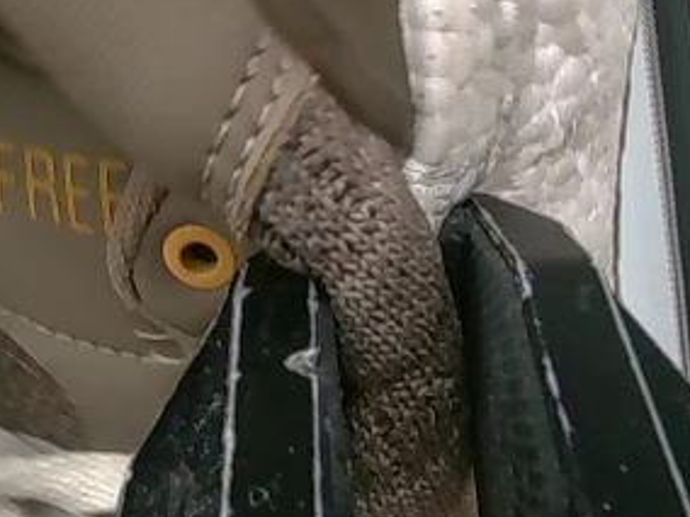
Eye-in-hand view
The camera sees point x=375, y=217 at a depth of 0.08 metres.
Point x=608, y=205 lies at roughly 0.12 metres from the camera.
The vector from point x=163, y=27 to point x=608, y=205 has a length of 0.07 metres.
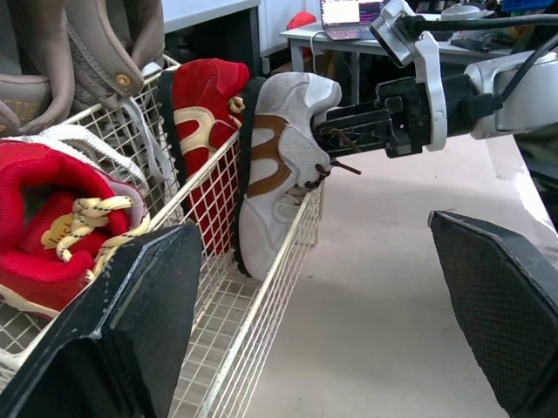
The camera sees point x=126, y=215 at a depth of 0.17 metres.
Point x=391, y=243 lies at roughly 0.37 metres from the camera.
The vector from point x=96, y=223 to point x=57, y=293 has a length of 0.03 metres.
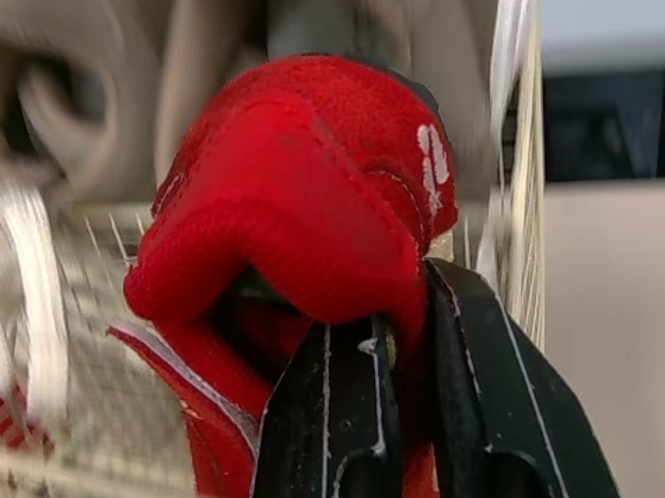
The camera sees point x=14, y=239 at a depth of 0.18 metres.
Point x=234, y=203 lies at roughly 0.06 metres from the camera.
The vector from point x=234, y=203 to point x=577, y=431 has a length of 0.05 metres.
